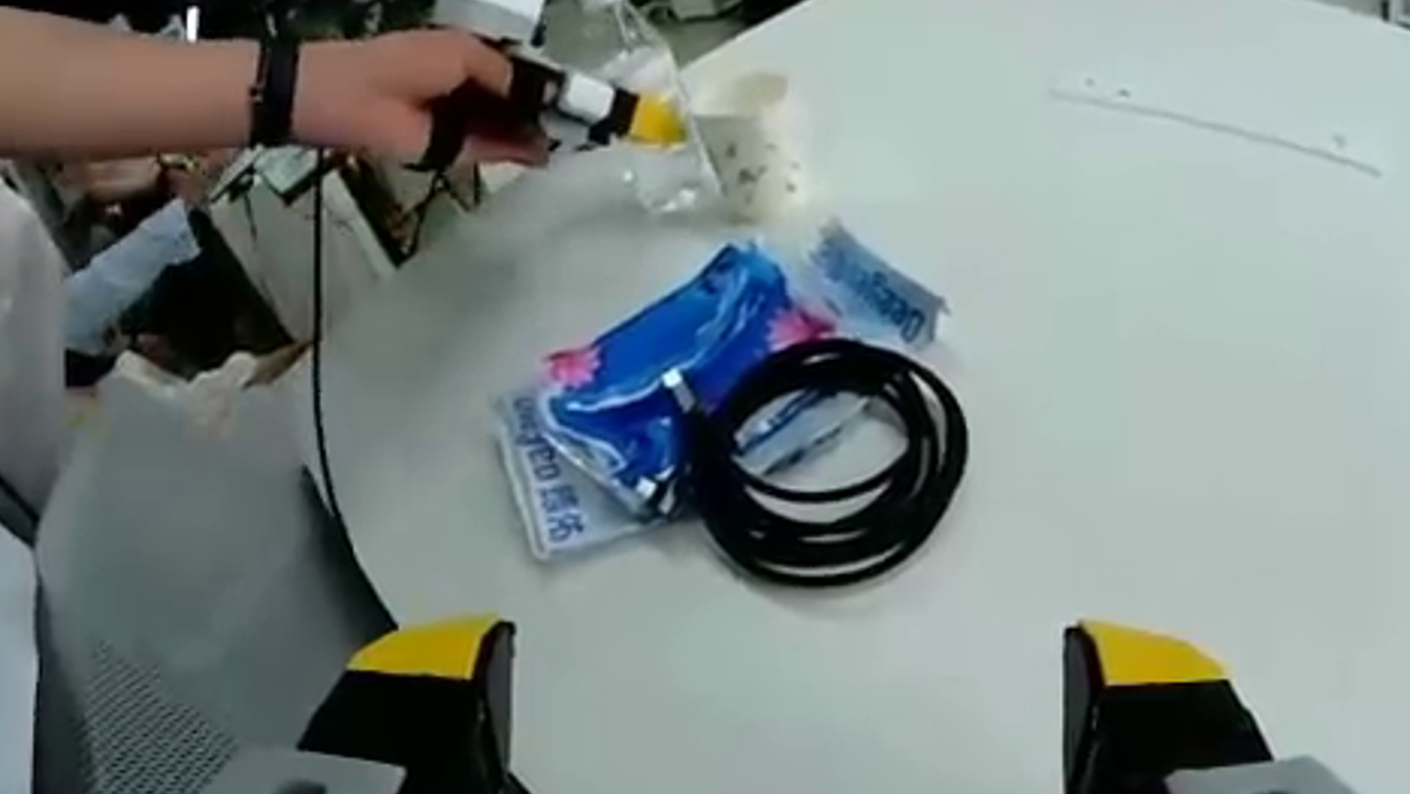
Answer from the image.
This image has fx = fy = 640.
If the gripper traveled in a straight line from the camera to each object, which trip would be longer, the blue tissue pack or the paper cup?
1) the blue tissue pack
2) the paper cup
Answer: 2
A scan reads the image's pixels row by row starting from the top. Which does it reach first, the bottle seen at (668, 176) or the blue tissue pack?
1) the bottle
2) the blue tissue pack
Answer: 1
